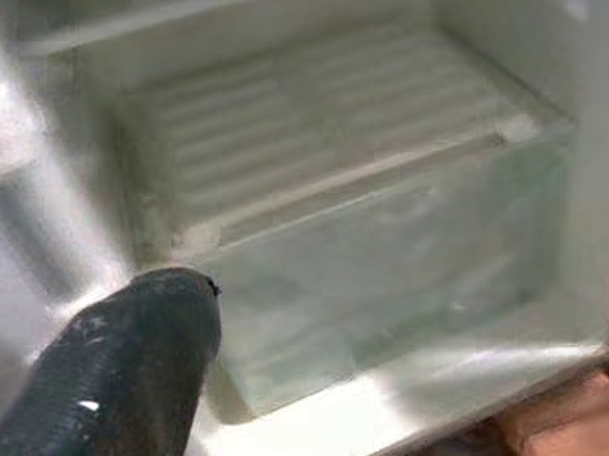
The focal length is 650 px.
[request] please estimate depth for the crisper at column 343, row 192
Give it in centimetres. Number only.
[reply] 51.0
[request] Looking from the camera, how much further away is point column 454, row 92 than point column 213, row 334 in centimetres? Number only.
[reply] 46.1
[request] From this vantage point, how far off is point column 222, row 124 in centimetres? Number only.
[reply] 60.5
